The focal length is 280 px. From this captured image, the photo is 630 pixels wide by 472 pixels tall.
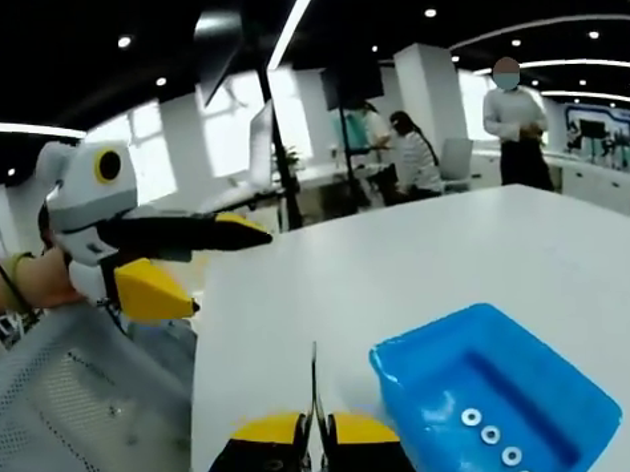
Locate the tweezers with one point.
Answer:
(314,394)

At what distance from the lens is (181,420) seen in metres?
0.205

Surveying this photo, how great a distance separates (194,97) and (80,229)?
14.722ft

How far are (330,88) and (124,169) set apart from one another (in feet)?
6.454

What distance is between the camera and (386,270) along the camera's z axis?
424 millimetres

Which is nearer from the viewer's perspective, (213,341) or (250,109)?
(213,341)

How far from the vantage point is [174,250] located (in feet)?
0.698

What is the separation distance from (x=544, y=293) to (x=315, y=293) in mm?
328

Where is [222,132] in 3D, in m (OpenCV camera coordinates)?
(-1.389, -1.626, 3.934)

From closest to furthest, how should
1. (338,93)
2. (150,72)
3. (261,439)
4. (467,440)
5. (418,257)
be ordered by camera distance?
(261,439)
(467,440)
(418,257)
(338,93)
(150,72)

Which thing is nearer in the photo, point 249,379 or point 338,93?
point 249,379

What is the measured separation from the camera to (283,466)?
5.5cm

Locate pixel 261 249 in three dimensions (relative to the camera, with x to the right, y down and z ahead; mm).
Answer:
(-126, 30, 647)

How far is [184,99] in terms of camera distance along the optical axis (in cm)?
365.3

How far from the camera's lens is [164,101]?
3.568m

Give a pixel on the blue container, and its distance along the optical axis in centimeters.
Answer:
(416, 382), 19.9 centimeters

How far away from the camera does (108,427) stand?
0.444 ft

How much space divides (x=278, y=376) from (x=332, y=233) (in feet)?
1.456

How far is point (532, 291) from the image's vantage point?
28.4 centimetres
